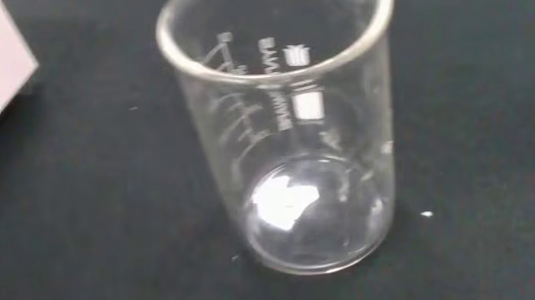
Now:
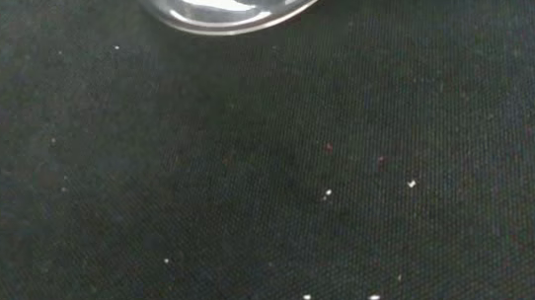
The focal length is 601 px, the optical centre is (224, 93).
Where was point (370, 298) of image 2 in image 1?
out of view
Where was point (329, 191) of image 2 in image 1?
out of view
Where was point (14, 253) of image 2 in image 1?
out of view
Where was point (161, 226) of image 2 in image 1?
out of view
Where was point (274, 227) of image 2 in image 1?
out of view
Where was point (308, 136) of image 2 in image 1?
out of view
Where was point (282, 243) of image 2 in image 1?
out of view
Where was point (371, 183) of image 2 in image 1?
out of view
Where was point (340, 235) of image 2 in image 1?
out of view
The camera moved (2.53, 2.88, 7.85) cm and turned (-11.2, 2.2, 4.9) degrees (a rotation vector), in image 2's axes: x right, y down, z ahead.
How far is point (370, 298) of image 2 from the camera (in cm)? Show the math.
Match in image 1: out of view, so can't triangulate
Estimated depth: about 10.9 cm
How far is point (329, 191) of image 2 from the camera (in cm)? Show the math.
Match in image 1: out of view, so can't triangulate
Estimated depth: about 12.3 cm
